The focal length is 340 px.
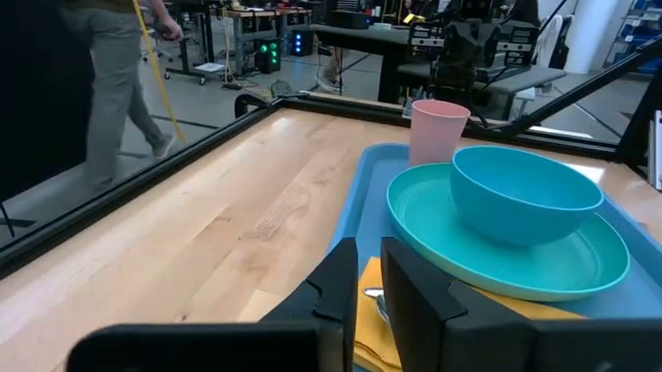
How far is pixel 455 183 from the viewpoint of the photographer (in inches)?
14.53

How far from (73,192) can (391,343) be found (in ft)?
8.192

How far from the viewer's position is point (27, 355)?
0.237 meters

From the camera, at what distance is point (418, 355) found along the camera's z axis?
0.238 feet

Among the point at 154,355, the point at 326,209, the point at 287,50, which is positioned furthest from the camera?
the point at 287,50

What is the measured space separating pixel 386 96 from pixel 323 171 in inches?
30.66

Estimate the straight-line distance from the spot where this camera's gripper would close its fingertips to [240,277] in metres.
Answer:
0.242

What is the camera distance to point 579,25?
14.693 feet

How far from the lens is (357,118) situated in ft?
2.585

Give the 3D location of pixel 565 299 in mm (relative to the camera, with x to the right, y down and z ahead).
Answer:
(191, 90, 274)

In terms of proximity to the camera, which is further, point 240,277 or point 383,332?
point 240,277

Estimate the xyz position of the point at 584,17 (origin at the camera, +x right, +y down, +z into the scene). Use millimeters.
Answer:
(3351, -2311, 4422)

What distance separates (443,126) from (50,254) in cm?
47.4

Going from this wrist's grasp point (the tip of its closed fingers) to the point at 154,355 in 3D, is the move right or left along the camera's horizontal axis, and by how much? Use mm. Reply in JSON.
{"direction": "left", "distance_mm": 30}

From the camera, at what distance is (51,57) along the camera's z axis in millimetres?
2022

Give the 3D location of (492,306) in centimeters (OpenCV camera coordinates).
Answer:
(3.0, 2.2, 6.2)

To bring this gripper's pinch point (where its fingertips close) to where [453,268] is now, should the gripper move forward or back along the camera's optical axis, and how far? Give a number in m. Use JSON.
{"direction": "forward", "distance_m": 0.186}

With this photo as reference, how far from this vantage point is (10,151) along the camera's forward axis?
1.877 metres

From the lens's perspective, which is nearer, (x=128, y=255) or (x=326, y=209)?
(x=128, y=255)

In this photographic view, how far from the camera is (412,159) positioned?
1.679ft

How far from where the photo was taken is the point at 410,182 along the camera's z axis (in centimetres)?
45.8

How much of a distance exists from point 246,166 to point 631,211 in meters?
0.593

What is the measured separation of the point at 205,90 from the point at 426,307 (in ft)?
15.850

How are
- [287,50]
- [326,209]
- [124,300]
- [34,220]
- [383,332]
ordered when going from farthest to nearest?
[287,50], [34,220], [326,209], [124,300], [383,332]

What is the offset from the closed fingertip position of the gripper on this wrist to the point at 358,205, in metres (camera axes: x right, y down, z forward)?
(0.021, 0.000, 0.315)

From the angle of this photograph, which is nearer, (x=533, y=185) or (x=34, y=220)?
(x=533, y=185)

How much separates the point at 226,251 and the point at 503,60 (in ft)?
1.593
